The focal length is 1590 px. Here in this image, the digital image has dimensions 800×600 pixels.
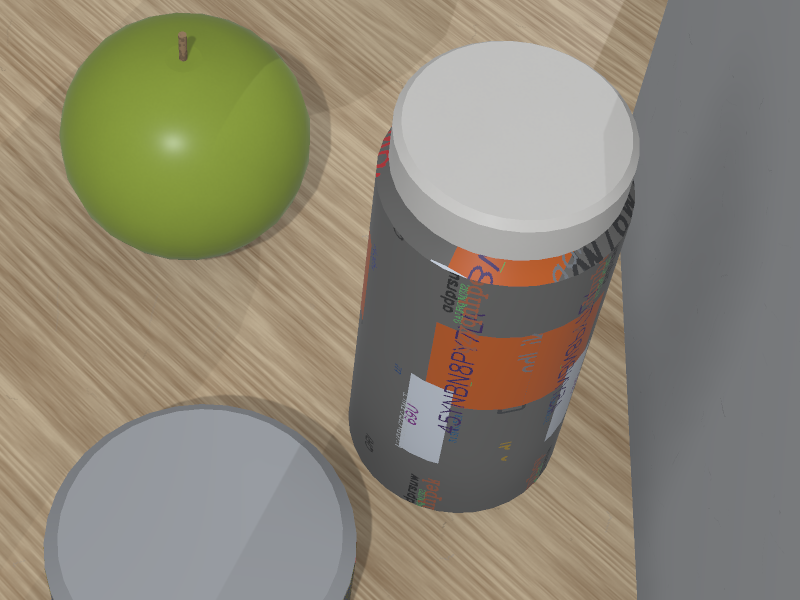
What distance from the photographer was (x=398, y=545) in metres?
0.473

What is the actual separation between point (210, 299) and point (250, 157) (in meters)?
0.061

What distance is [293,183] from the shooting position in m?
0.498

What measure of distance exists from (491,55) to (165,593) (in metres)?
0.164

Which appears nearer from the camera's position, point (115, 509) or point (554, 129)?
point (554, 129)

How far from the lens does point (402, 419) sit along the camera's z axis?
1.448ft

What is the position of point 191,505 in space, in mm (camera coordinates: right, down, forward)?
(-57, 56, 436)

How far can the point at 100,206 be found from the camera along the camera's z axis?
1.595 ft

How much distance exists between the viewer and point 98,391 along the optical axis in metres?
0.494

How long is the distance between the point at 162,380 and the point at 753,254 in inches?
8.06

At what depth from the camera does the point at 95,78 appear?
18.93 inches

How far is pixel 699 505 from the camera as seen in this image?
404 millimetres

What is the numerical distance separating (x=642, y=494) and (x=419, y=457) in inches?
2.82

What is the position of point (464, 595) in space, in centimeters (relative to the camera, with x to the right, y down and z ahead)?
(1.9, 8.7, 46.6)

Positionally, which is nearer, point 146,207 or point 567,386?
point 567,386

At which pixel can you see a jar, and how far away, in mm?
(486, 269), 376 mm

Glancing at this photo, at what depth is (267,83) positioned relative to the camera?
0.484m

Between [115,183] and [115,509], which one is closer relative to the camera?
[115,509]
